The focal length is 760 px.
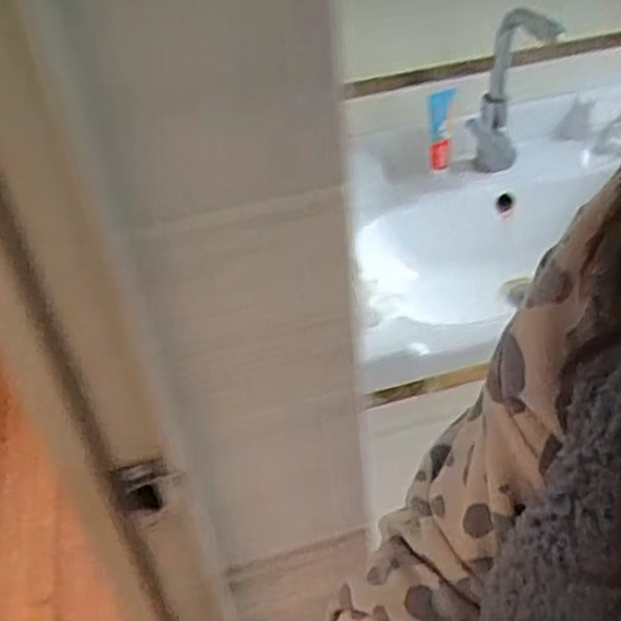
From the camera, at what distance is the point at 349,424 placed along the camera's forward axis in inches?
20.49

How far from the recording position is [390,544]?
0.378m

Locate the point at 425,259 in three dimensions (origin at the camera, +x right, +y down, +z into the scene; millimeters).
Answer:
(169, -76, 1111)

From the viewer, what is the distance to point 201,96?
39.6cm

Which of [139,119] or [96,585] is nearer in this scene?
[139,119]

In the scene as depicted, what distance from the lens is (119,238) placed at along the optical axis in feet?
1.251

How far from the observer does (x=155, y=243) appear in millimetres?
392

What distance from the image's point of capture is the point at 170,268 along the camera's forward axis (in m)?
0.402

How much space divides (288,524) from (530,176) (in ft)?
2.670

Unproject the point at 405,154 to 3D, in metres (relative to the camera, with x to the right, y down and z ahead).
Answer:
(0.158, -0.260, 1.256)

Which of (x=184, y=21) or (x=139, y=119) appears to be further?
(x=139, y=119)

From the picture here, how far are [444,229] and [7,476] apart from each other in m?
1.132

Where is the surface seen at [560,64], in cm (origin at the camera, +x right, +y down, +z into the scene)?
(40.4, -39.8, 121.9)

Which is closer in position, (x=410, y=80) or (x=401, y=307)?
(x=401, y=307)

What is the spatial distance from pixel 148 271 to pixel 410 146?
0.941 m

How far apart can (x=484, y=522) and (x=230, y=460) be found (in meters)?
0.217

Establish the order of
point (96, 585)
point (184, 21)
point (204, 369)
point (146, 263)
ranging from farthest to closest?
point (96, 585)
point (204, 369)
point (146, 263)
point (184, 21)

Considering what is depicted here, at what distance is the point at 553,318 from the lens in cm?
25.9

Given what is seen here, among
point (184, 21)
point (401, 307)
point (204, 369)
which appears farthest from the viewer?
point (401, 307)

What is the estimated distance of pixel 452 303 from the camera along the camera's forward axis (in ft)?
3.674

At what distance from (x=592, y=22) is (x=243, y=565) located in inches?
41.57

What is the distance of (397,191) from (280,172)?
0.780 meters

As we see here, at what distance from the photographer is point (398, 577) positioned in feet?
1.197
